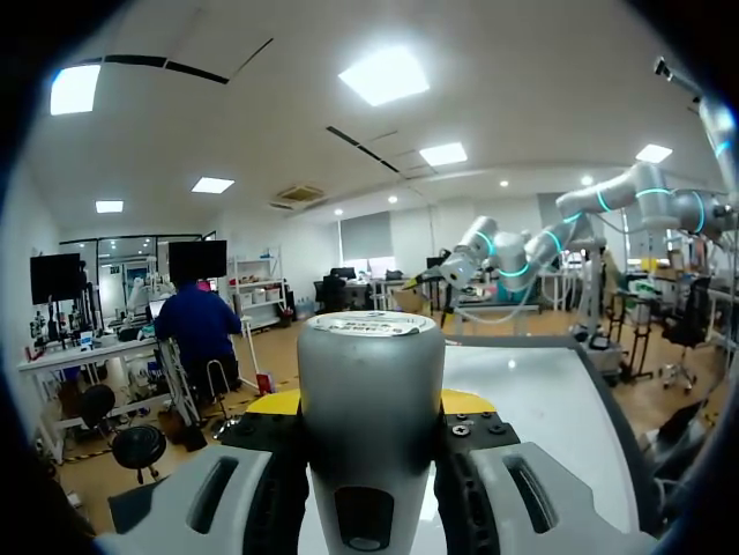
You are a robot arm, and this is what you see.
How far is the spot at column 539, row 153 from me, looking through this camera? [m] Use a full sentence.
=> The camera is separated from the spot at column 539, row 153 by 2.65 m.
Find the distance between the inspection probe near column 372, row 327 and the camera. [m] Use a full sentence.
=> The inspection probe near column 372, row 327 is at a depth of 0.08 m.
Pick the nearer of the spot at column 329, row 488 and the spot at column 559, row 158. Use a full sentence.
=> Between the spot at column 559, row 158 and the spot at column 329, row 488, the nearer to the camera turns out to be the spot at column 329, row 488.
quick q: the spot at column 468, row 96 under 3 m from the cam?
=> Yep
Depth of the spot at column 539, row 209 from the viewer? [m] Use a full sentence.
=> Measured from the camera, the spot at column 539, row 209 is 4.25 m away.
